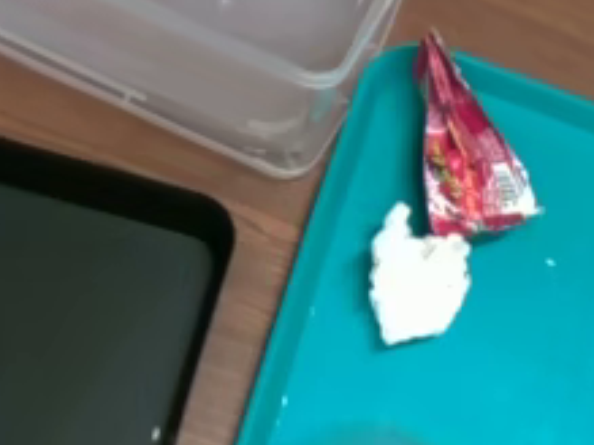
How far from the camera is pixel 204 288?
505mm

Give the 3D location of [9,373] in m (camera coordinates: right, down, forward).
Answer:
(-0.145, 0.078, 0.476)

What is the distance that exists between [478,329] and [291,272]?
0.116 meters

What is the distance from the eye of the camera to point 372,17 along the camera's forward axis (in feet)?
1.567

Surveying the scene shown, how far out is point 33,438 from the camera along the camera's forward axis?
464mm

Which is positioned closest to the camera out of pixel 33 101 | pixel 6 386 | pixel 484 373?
pixel 6 386

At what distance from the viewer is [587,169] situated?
1.861 ft

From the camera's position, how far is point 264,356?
0.487 m

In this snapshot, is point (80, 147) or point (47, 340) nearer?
point (47, 340)

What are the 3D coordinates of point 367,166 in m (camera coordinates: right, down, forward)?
(0.045, -0.034, 0.549)

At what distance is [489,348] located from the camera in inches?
20.07

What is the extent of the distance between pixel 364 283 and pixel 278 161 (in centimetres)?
9.0

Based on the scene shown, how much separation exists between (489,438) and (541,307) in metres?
0.089

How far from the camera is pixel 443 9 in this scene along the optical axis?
23.88 inches

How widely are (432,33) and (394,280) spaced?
0.165m

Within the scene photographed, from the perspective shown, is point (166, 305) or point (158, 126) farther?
point (158, 126)

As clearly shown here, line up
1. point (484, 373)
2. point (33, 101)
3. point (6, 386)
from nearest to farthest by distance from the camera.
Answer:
point (6, 386)
point (484, 373)
point (33, 101)

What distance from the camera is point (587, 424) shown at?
49.8 cm

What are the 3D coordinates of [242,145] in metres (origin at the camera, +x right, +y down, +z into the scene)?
(-0.030, -0.045, 0.539)

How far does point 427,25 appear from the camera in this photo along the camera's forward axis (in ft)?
1.967

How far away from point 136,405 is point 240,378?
55 millimetres

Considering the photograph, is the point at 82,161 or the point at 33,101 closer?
the point at 82,161
